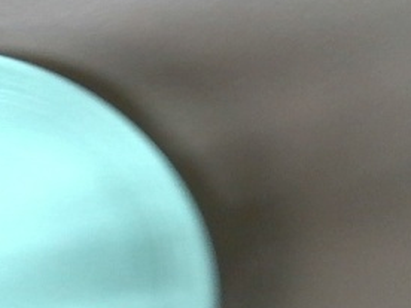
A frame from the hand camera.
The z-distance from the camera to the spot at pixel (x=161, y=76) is 22cm.
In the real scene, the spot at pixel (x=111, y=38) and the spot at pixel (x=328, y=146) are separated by 9cm, point to point.
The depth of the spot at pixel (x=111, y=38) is 22cm.
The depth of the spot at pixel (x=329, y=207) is 24cm.
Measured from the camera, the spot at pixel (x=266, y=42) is 22cm away.
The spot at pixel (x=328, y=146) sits 23cm from the camera.
